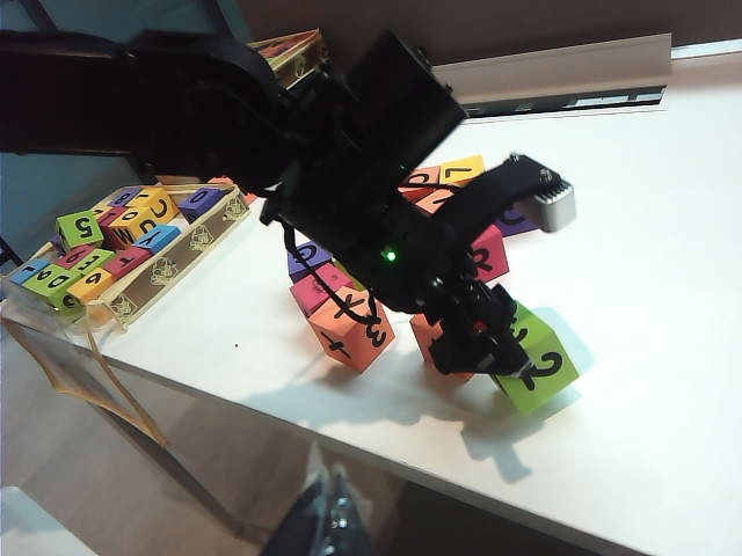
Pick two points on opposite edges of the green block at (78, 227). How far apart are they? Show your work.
Real size: about 4.8 cm
Edge pixels: (75, 214), (82, 243)
Size in the image = sqrt((82 - 75)^2 + (243 - 214)^2) = 30 px
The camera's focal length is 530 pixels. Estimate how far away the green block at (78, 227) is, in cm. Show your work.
Distance from the camera = focal length * real size / size in the image = 530 * 4.8 / 30 = 84.8 cm
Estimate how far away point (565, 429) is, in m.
0.377
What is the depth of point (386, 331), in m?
0.489
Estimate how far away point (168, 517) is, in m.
1.322
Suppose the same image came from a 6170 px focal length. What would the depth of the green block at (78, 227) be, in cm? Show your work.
Distance from the camera = focal length * real size / size in the image = 6170 * 4.8 / 30 = 987.2 cm
